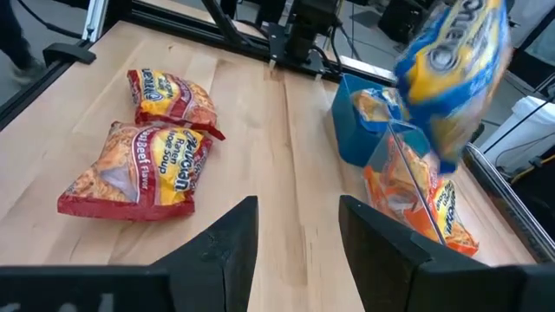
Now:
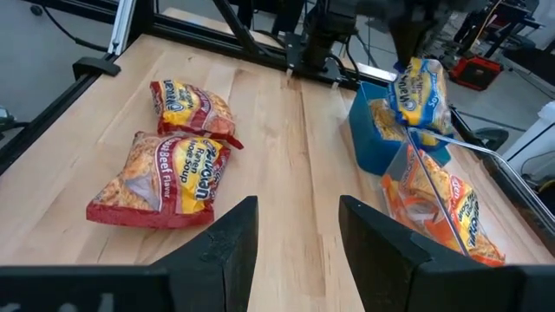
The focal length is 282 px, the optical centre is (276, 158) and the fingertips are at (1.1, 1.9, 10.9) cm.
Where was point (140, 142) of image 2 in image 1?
[116, 132]
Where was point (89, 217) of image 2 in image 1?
[61, 210]
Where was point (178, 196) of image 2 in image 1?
[156, 187]
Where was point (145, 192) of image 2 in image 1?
[122, 183]
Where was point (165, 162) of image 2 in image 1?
[142, 152]
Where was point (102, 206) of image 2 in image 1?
[75, 198]
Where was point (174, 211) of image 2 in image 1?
[153, 203]
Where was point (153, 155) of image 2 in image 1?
[130, 145]
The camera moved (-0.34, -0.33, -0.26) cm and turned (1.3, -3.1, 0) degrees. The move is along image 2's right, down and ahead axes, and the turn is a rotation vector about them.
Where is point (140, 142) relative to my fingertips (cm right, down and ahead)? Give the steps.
Match in image 1: (116, 132)
Lens distortion: small
With the camera's turn undone = (116, 132) rotated by (-1.3, 3.1, 0) degrees = (136, 139)
Shift in x = 136 - 140 = -4 px, too small to triangulate
Depth ≈ 30.3 cm
Right of the camera ≈ -14.8 cm
Down from the camera ≈ -1.7 cm
Offset = (right, down, depth) - fingertips = (-14.8, -1.7, 30.3) - (1.1, 1.9, 10.9) = (-15.9, -3.6, 19.4) cm
Between the fingers? no
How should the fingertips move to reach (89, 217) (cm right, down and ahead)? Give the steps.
Match in image 1: (61, 210)
Lens distortion: small
With the camera's turn undone = (61, 210) rotated by (-1.3, 3.1, 0) degrees = (83, 215)
Shift in x = 83 - 89 = -6 px, too small to triangulate
Depth ≈ 23.1 cm
Right of the camera ≈ -15.5 cm
Down from the camera ≈ 5.0 cm
Offset = (right, down, depth) - fingertips = (-15.5, 5.0, 23.1) - (1.1, 1.9, 10.9) = (-16.6, 3.1, 12.2) cm
Between the fingers? no
